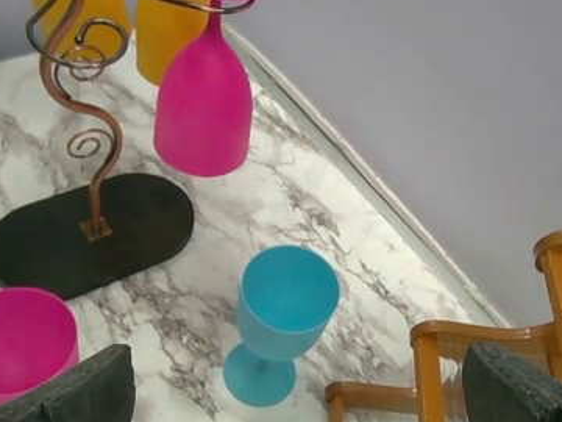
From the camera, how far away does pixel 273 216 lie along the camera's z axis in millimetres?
756

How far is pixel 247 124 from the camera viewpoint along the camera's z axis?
535 mm

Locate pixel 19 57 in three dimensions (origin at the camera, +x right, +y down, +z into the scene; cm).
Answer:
(-34.0, -19.8, 85.1)

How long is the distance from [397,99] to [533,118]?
188mm

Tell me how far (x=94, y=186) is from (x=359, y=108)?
366 millimetres

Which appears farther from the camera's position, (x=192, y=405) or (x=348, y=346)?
(x=348, y=346)

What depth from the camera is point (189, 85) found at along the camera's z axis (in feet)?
1.61

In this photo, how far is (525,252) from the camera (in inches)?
26.77

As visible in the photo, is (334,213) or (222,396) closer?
(222,396)

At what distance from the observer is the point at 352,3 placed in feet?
2.52

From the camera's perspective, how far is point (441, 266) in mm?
759

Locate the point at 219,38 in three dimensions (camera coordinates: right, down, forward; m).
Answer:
(-0.046, -0.130, 0.488)

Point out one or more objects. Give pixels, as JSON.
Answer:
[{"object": "standing pink glass", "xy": [13, 343]}]

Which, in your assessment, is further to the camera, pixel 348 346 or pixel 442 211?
pixel 442 211

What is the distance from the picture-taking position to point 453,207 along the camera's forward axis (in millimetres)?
746

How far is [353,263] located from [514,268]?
0.621 feet

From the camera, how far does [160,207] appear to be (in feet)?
2.33

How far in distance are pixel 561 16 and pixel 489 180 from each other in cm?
19.2
